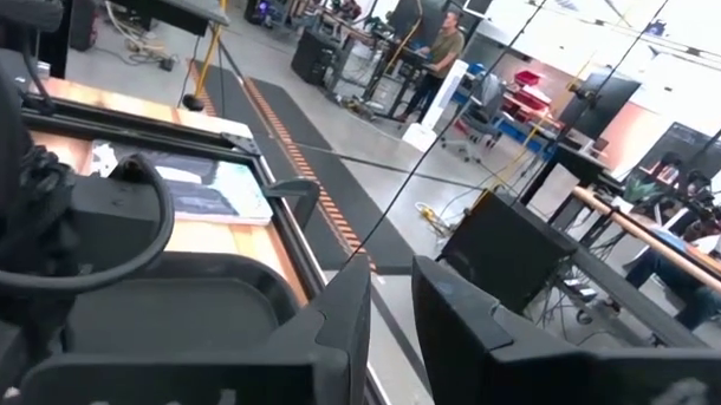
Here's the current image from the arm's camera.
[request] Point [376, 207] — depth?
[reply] 274.9 centimeters.
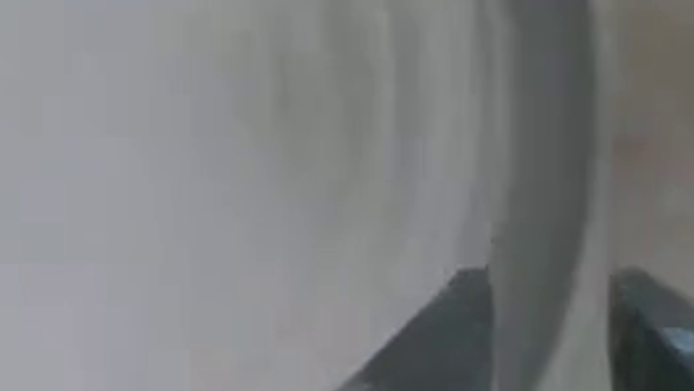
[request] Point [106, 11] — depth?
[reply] 17.6 centimeters.
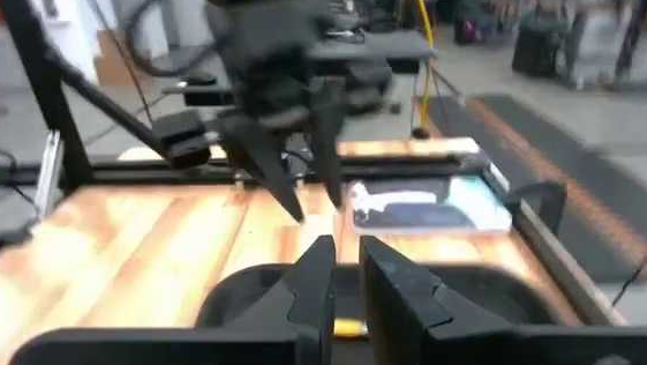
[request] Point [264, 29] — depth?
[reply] 23.6 centimeters.
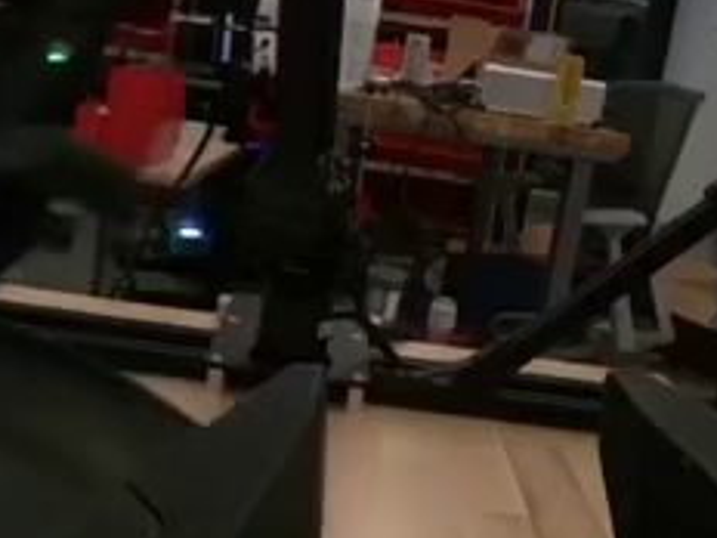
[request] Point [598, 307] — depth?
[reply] 80.1 centimeters.
